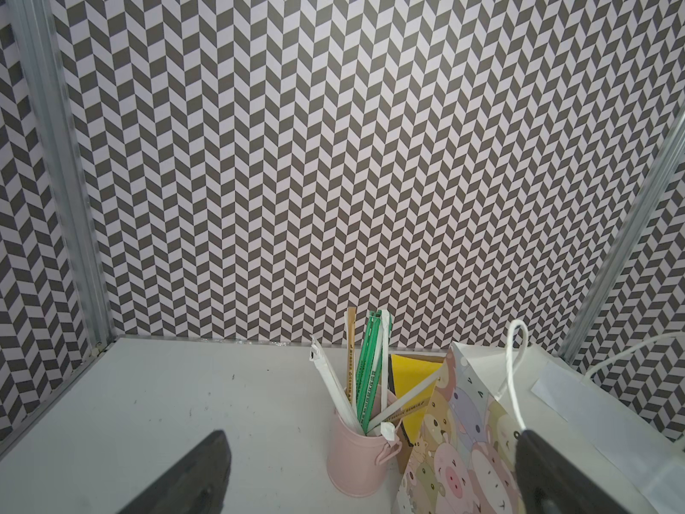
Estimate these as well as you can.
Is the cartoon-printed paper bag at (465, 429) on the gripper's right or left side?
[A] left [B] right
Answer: B
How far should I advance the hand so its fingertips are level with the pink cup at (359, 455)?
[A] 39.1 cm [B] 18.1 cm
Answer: B
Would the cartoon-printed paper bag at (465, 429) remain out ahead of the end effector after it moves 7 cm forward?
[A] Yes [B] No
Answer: A
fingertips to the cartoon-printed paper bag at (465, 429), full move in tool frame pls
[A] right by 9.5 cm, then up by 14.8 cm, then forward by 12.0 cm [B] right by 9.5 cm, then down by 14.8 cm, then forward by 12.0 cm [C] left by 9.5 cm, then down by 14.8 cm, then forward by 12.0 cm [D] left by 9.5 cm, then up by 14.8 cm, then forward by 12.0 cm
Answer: B
